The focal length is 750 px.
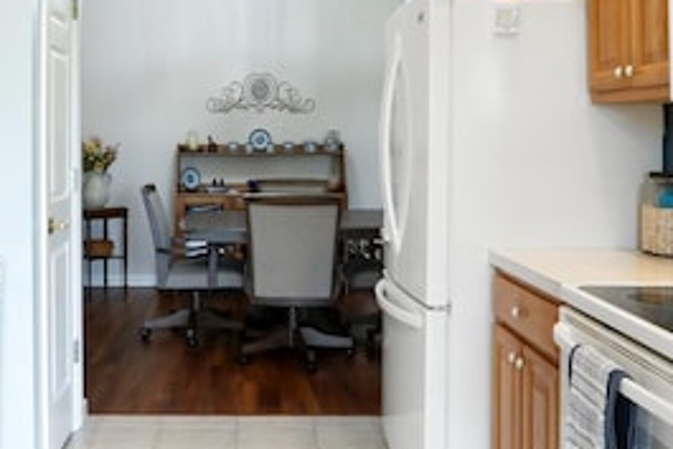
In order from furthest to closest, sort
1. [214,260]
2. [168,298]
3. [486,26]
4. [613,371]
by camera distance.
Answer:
[168,298] > [214,260] > [486,26] > [613,371]

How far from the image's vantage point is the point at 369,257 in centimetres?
484

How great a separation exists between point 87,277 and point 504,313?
455 centimetres

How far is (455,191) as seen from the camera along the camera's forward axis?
7.99ft

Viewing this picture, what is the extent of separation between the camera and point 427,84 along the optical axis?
241 centimetres

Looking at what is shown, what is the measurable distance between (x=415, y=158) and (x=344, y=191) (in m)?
3.79

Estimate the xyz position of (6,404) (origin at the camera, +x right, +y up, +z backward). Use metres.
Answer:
(-1.15, -0.62, -2.54)

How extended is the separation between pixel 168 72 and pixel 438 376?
4.56m

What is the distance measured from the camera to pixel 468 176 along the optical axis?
243 cm

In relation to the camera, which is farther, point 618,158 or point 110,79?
point 110,79

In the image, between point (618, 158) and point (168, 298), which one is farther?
point (168, 298)

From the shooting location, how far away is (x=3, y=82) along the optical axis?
7.88 feet

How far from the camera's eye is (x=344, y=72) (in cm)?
650

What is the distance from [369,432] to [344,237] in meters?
1.28

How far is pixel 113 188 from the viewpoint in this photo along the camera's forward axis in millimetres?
6302

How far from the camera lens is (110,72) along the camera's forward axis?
6.25 m

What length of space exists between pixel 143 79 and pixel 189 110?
480 millimetres

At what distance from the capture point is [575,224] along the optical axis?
98.2 inches

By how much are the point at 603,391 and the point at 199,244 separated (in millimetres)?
3564

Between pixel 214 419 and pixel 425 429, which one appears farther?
pixel 214 419

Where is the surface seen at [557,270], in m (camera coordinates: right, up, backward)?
(0.57, -0.11, -2.13)

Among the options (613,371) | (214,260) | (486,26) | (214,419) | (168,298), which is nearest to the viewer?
(613,371)

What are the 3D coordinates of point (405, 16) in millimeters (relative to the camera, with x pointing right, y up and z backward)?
(226, 727, -2621)
